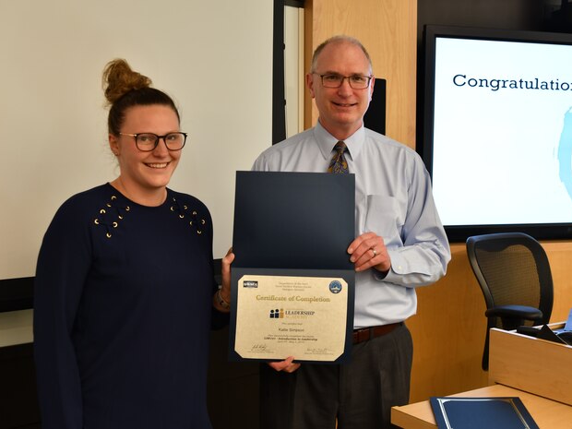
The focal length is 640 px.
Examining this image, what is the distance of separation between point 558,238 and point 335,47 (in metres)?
2.73

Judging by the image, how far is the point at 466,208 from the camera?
396 centimetres

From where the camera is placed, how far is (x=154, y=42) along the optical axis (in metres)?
2.65

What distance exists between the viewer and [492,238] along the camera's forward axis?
3433 mm

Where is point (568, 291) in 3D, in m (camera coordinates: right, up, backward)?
(1.83, -0.50, -4.12)

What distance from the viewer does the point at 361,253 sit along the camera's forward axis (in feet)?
6.07

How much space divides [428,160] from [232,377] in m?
1.75

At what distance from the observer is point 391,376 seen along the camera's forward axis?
206cm

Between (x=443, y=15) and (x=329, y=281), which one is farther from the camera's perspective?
(x=443, y=15)

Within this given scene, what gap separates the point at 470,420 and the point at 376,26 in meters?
2.46

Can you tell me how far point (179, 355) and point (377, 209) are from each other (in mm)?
809

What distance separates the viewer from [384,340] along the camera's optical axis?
2065 millimetres

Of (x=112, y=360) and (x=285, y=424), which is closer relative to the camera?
(x=112, y=360)

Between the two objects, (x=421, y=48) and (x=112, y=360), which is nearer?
(x=112, y=360)

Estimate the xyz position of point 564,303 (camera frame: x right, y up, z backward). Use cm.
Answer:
(180, -57, -412)

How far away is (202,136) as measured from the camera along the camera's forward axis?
2843 mm

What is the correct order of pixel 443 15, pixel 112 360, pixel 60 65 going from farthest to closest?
pixel 443 15 > pixel 60 65 > pixel 112 360

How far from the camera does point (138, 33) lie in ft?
8.55

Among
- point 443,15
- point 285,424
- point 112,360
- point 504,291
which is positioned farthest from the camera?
point 443,15

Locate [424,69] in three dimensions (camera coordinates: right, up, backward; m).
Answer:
(0.83, 0.86, -3.78)

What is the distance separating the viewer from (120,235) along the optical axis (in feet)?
5.42

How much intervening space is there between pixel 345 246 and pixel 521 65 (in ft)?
8.91

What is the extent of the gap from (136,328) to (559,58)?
137 inches
